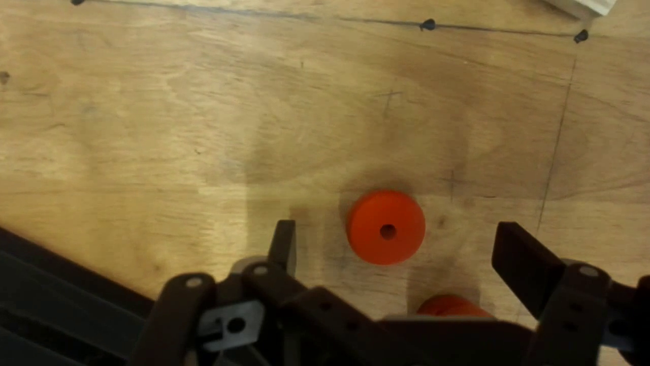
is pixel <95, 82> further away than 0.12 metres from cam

Yes.

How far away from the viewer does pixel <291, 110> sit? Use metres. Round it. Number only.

0.16

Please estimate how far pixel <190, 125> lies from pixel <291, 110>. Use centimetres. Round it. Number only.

5

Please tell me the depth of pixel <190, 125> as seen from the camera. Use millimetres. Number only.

164

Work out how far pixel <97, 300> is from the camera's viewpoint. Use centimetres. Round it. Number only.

17

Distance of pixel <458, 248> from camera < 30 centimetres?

Yes.

